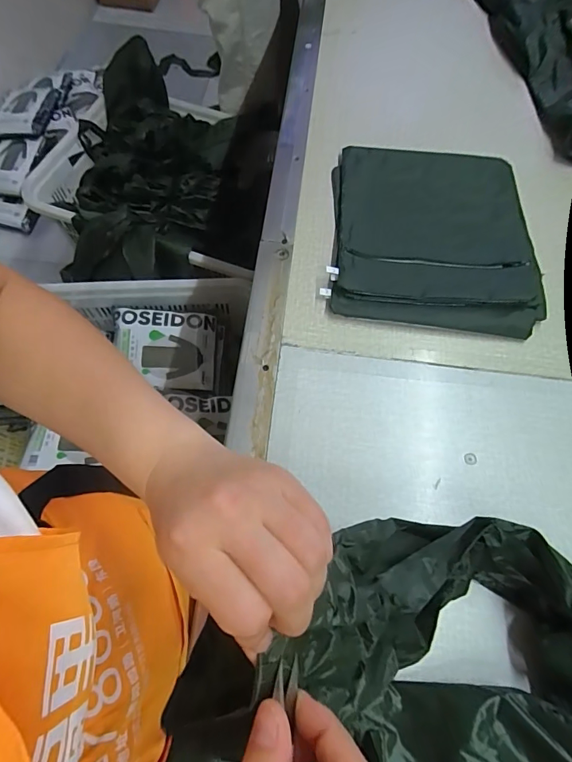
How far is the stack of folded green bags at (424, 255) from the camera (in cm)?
61.3
